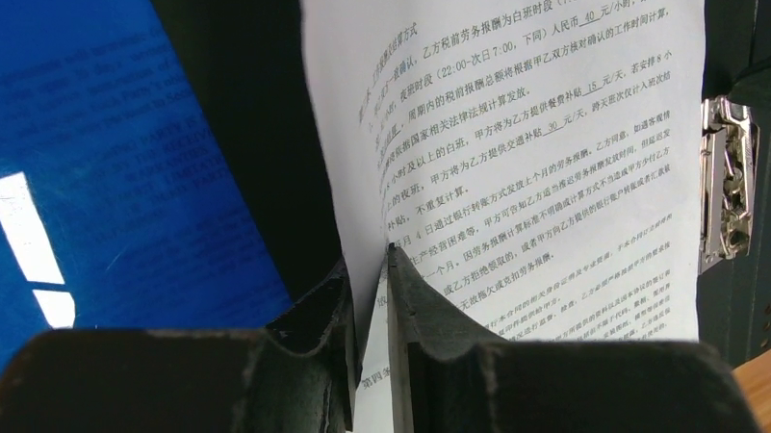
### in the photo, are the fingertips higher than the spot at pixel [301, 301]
yes

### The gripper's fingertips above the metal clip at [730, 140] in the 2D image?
no

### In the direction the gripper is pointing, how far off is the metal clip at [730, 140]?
7.7 centimetres

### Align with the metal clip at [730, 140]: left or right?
right

